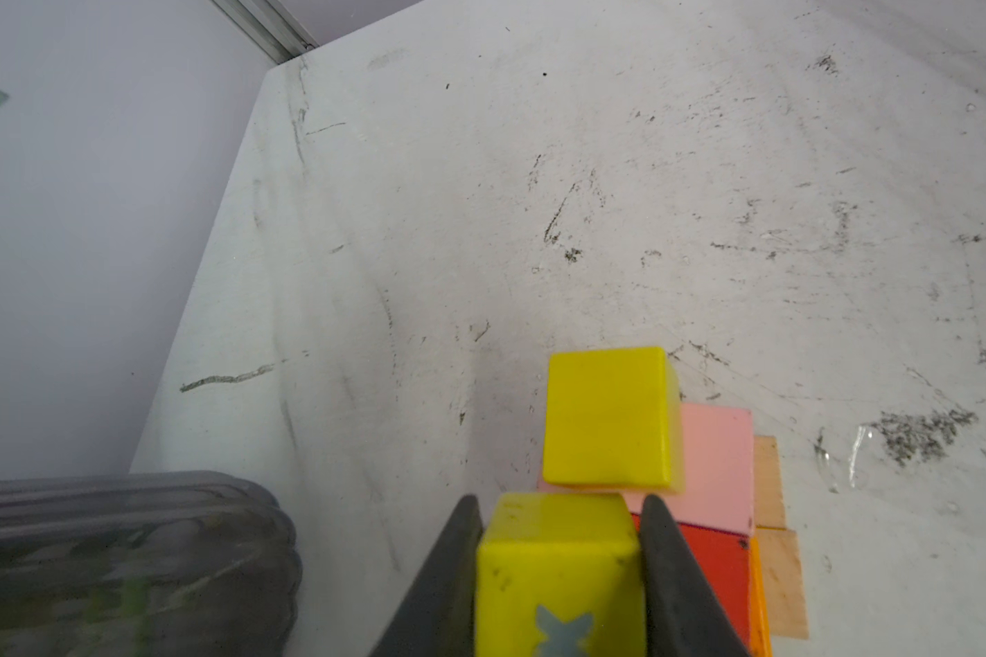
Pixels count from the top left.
Question: Suppose each object is pasted where the other one was. Is the yellow block @ 558,575 now to the left or right of the pink block @ 719,468?
Answer: Right

Question: Which word wrongly describes where the pink block @ 719,468 is relative to the yellow block @ 558,575, left or right?
Answer: Left

Question: If you swept your eyes up from the bottom edge of the picture, which of the yellow block @ 558,575 or the yellow cube @ 608,418 would you come to first?
Answer: The yellow block

